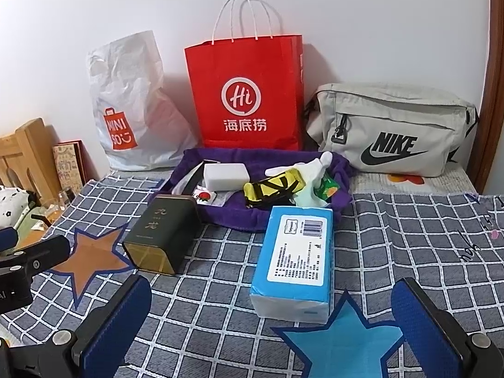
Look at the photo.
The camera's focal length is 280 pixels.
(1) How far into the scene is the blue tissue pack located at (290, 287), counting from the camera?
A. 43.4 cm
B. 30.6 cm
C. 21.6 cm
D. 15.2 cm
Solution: B
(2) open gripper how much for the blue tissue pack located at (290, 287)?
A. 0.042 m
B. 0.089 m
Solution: B
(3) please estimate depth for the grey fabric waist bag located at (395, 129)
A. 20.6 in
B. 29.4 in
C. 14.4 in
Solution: A
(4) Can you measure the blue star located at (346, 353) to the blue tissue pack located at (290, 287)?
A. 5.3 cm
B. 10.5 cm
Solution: B
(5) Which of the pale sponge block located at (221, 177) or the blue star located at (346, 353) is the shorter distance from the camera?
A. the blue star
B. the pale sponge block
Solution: A
